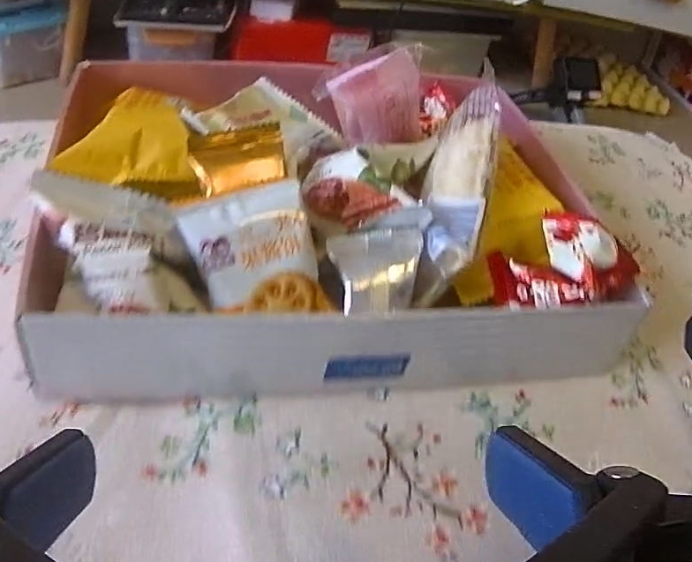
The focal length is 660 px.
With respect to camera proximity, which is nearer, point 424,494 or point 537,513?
point 537,513

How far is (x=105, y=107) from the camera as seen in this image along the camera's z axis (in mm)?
344

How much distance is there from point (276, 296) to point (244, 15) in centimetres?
89.8

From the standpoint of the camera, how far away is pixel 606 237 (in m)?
0.264

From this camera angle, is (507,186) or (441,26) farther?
(441,26)

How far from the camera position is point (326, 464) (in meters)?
0.235

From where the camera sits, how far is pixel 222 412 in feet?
0.800

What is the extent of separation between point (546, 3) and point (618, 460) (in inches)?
38.94

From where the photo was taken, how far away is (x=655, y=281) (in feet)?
1.156

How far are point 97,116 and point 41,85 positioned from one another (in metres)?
0.797

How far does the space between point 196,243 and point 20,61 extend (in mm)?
946

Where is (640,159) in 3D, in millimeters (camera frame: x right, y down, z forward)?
(225, -91, 462)

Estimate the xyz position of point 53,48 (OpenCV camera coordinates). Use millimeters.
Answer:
(-485, -392, 980)

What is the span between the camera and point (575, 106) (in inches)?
41.59

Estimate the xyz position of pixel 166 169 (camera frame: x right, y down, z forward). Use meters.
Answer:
(-0.078, -0.048, 0.277)

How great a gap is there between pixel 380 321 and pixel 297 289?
1.43 inches

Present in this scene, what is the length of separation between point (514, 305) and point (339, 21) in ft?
2.913

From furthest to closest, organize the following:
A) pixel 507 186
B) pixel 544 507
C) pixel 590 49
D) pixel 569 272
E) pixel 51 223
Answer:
pixel 590 49 > pixel 507 186 > pixel 569 272 > pixel 51 223 > pixel 544 507

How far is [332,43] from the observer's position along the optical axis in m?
1.052

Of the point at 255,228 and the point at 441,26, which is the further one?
the point at 441,26

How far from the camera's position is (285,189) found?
0.253 meters

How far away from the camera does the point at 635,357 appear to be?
30.5cm

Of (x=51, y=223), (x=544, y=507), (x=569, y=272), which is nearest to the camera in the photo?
(x=544, y=507)
